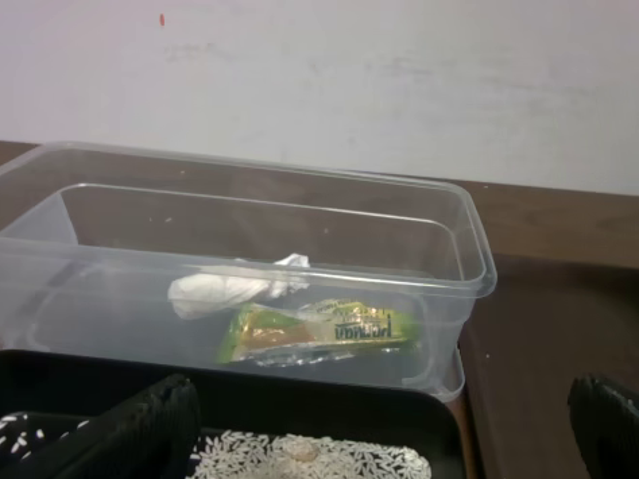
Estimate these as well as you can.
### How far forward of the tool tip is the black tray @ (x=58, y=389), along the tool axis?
About 11.1 cm.

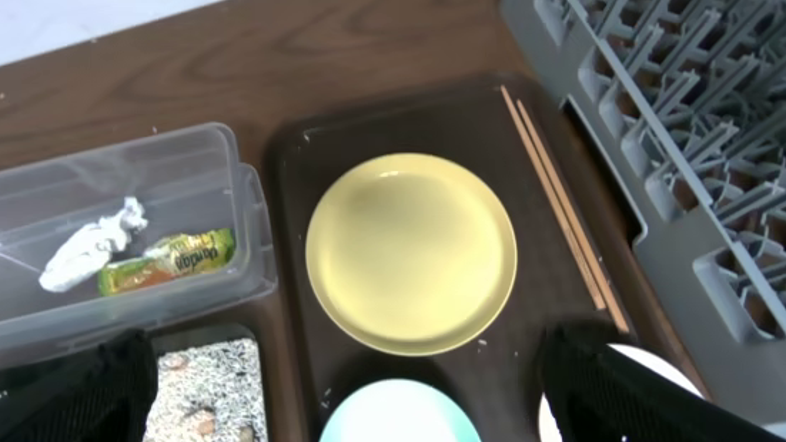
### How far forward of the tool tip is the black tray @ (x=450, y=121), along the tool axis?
About 38.9 cm.

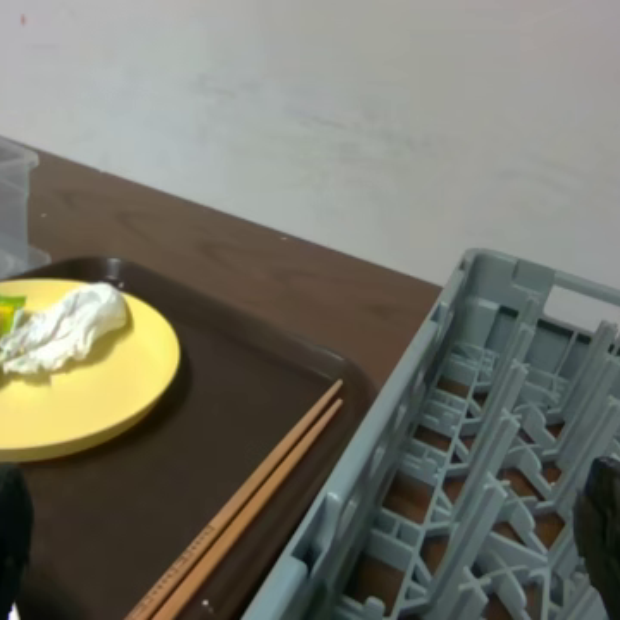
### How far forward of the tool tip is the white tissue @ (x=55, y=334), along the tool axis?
About 26.3 cm.

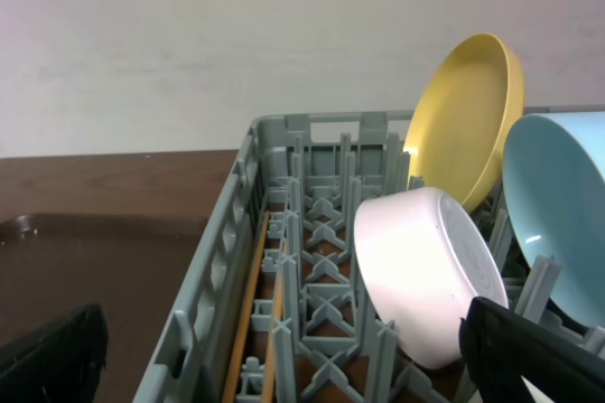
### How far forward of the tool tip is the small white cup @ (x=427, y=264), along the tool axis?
About 9.4 cm.

